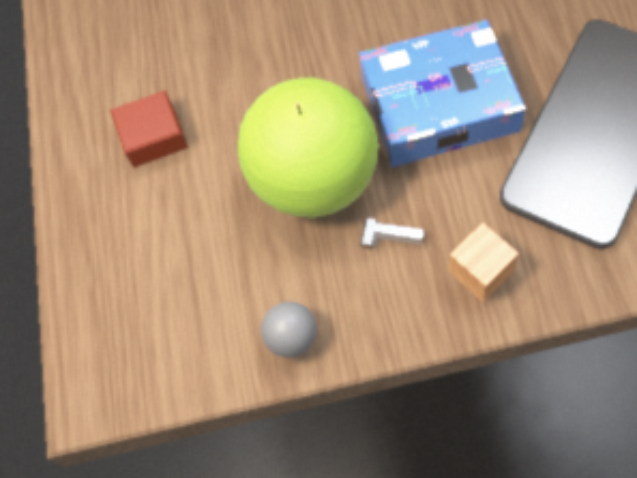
### Depth reading at the box at (x=440, y=93), in mm? Return JSON.
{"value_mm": 530}

### Can you see whether the surface at (x=101, y=114) or the ball at (x=288, y=329) is farther from the camera? Return JSON.
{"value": "surface at (x=101, y=114)"}

### How far do you reckon the phone at (x=597, y=133) is from the box at (x=440, y=93), in mm? Return JSON.
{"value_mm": 101}

